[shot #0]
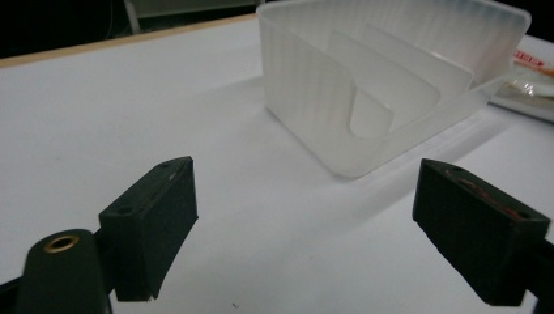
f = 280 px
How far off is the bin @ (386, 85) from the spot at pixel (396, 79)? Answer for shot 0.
1.2 cm
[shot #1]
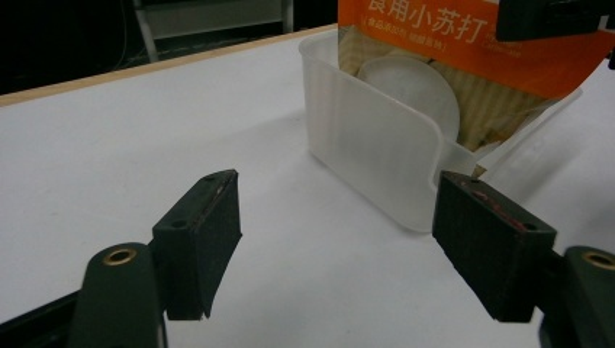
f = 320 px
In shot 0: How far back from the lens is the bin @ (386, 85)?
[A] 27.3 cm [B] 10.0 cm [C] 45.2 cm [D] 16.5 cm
A
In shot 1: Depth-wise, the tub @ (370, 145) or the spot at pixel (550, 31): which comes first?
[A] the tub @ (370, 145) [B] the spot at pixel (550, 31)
B
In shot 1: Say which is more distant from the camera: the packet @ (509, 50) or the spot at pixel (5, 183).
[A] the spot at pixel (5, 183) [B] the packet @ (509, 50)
A
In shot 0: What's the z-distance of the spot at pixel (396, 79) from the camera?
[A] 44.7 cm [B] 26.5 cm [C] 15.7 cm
B
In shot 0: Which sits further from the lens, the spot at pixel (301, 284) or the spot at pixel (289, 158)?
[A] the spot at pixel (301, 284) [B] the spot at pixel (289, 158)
B
